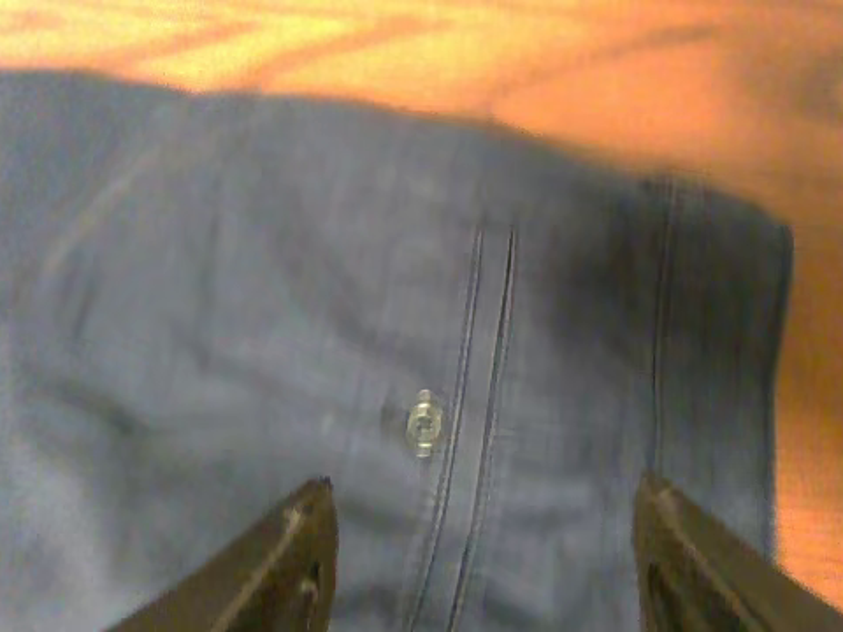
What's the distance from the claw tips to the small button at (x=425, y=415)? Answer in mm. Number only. 122
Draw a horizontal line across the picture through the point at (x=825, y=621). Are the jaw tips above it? yes
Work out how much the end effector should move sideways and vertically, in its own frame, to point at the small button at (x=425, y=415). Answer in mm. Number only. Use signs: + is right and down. [-21, 53]
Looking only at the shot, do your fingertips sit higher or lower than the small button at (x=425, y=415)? lower
